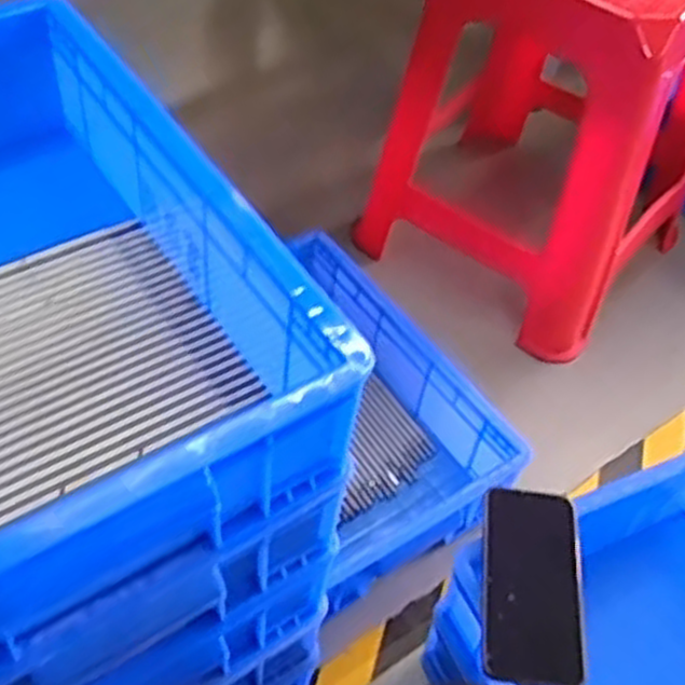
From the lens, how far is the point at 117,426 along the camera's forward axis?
51.7cm

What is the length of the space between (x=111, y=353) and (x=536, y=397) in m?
0.679

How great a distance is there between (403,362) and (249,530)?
54.5cm

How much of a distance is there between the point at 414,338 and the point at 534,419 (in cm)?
22.2

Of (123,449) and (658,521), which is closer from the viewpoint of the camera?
(123,449)

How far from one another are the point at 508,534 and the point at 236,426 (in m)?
0.378

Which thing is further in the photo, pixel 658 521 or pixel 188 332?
pixel 658 521

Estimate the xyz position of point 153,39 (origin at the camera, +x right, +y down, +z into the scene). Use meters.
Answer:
(-0.471, -0.750, 2.131)

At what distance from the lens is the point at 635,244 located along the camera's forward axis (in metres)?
1.293

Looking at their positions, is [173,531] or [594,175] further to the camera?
[594,175]

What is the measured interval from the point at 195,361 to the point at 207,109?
5.978ft

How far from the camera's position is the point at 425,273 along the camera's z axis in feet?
3.780

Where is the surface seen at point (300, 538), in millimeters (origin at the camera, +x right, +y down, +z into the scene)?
(-28, 128, 555)

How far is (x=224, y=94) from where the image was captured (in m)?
2.185

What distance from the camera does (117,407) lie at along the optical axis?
524 millimetres

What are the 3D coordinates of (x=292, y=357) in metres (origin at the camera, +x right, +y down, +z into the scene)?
(-0.029, 0.009, 0.484)

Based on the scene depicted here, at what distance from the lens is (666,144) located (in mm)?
1188

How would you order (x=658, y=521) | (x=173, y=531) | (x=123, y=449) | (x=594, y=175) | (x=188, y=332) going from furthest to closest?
1. (x=594, y=175)
2. (x=658, y=521)
3. (x=188, y=332)
4. (x=123, y=449)
5. (x=173, y=531)

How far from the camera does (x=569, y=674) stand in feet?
2.063

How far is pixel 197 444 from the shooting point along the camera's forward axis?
0.387 meters

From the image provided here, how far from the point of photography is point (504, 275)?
110.5cm

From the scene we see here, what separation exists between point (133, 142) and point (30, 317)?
0.132m

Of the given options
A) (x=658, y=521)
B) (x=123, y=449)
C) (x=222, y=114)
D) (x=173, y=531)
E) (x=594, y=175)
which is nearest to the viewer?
(x=173, y=531)
